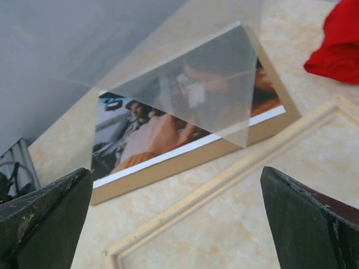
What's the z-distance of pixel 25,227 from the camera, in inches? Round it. 3 in
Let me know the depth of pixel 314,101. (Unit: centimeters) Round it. 45 cm
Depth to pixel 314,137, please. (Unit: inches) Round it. 16 in
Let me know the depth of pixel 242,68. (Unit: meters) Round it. 0.56 m
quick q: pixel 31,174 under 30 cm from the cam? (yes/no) no
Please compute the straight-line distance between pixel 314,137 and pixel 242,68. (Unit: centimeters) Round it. 22 cm
